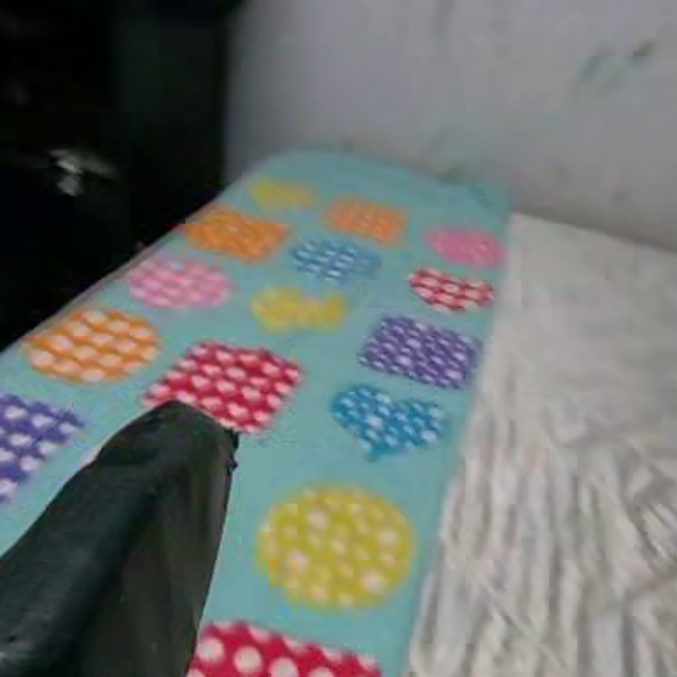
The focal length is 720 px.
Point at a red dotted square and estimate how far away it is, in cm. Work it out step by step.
Location: (240, 385)
Edge pixels: (173, 367), (286, 400)
Apparent size = sqrt((286 - 173)**2 + (400 - 367)**2) = 118 px
Real size ~ 12.4 cm
Depth = focal length * real size / apparent size = 720 * 12.4 / 118 = 75.7 cm
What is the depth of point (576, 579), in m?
0.607
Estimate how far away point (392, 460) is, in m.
0.687
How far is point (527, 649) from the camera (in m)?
0.542
